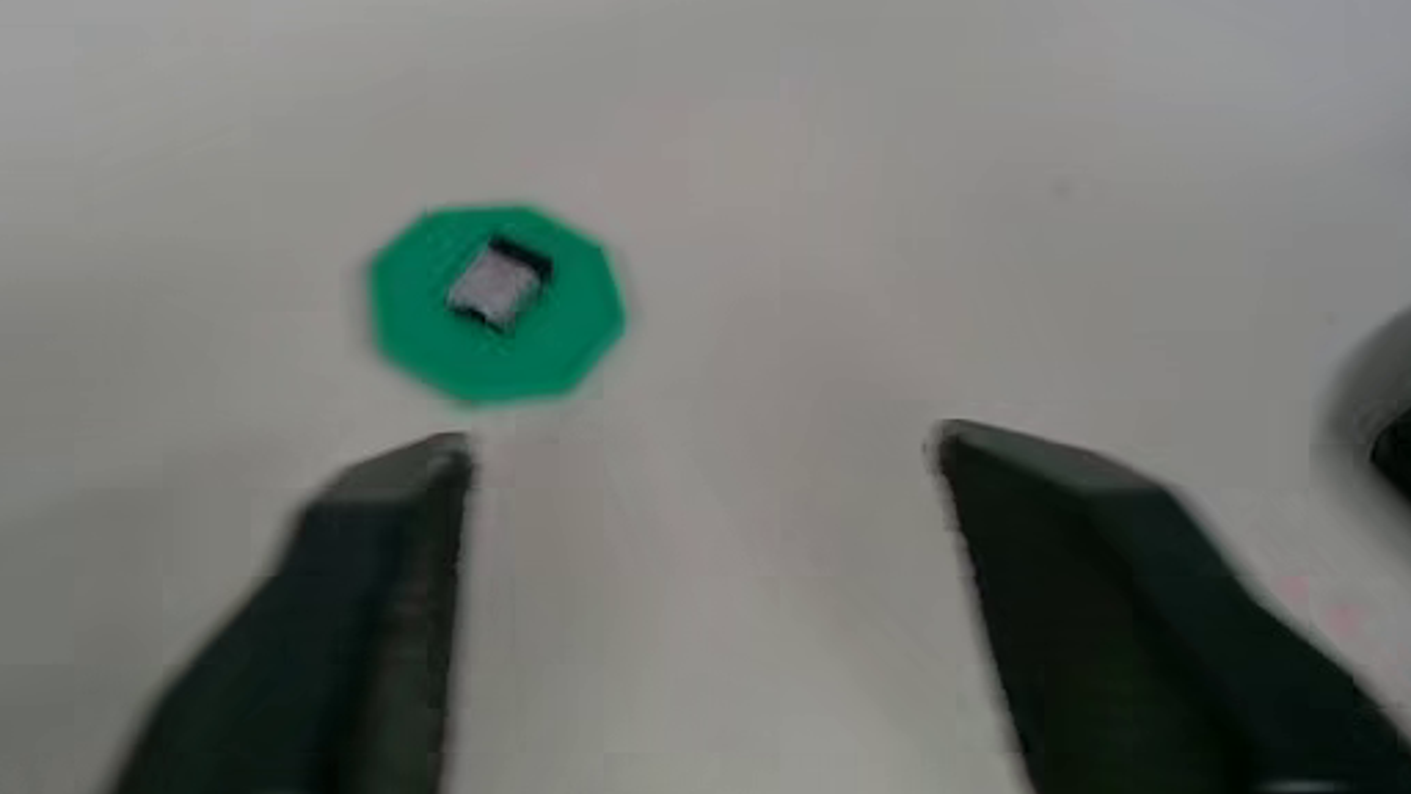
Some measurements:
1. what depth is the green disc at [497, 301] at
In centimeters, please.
Close to 20.1 cm.
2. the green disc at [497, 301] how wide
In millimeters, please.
Best guess: 47 mm.
